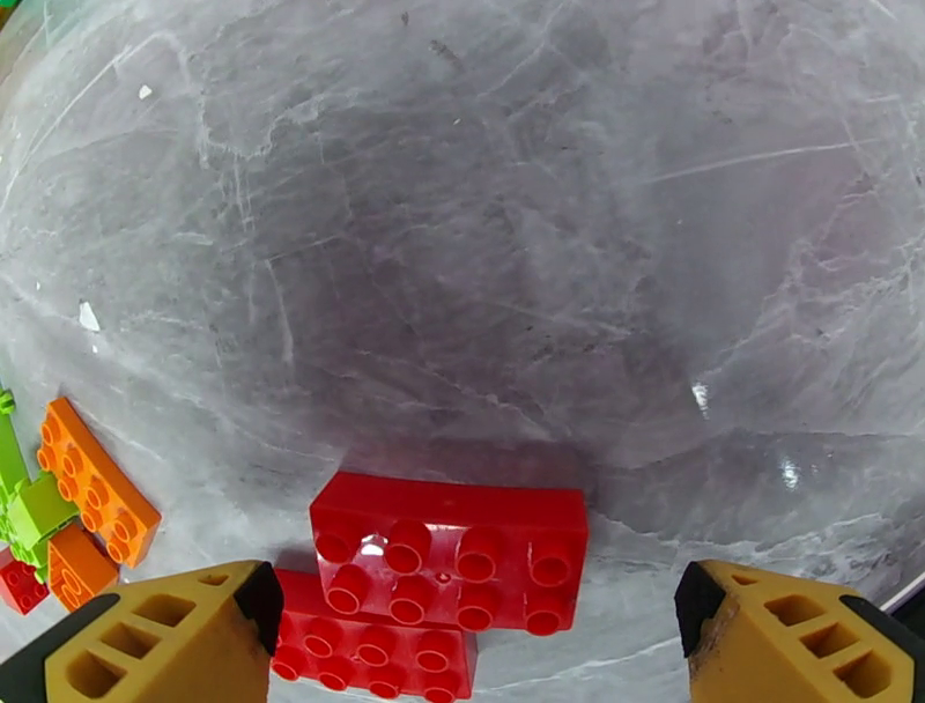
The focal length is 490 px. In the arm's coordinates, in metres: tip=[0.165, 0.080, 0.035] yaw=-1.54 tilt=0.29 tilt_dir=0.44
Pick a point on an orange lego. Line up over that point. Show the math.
Orange lego: pixel (117, 511)
Going straight down, the gripper lands at: (488, 577)
Error right in the picture ≈ -0.130 m
Error up in the picture ≈ -0.013 m, ignoring height (the point only appears above the landing spot because of the viewpoint)
Picture right, in the arm's axes = (cos(yaw), sin(yaw)) = (cos(-1.54), sin(-1.54)) = (0.031, -1.000)
Picture up, in the arm's axes = (-sin(yaw), cos(yaw)) = (1.000, 0.031)
Move = error right × picture right + error up × picture up = -0.130 × (0.031, -1.000) + (-0.013) × (1.000, 0.031) = (-0.017, 0.130) m
New position = tip + move = (0.165, 0.080) + (-0.017, 0.130) = (0.148, 0.210) m
Distance to move = √((-0.017)² + 0.130²) = 0.131 m
Lined up already (within 0.02 m)? 0.131 ≥ 0.02, so no
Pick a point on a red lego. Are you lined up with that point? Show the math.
Red lego: pixel (473, 557)
Going straight down, the gripper lands at: (488, 577)
Error right in the picture ≈ -0.004 m
Error up in the picture ≈ 0.003 m
Picture right, in the arm's axes = (cos(yaw), sin(yaw)) = (cos(-1.54), sin(-1.54)) = (0.031, -1.000)
Picture up, in the arm's axes = (-sin(yaw), cos(yaw)) = (1.000, 0.031)
Move = error right × picture right + error up × picture up = -0.004 × (0.031, -1.000) + 0.003 × (1.000, 0.031) = (0.003, 0.004) m
New position = tip + move = (0.165, 0.080) + (0.003, 0.004) = (0.168, 0.084) m
Distance to move = √(0.003² + 0.004²) = 0.005 m
Lined up (within 0.02 m)? 0.005 < 0.02, so yes
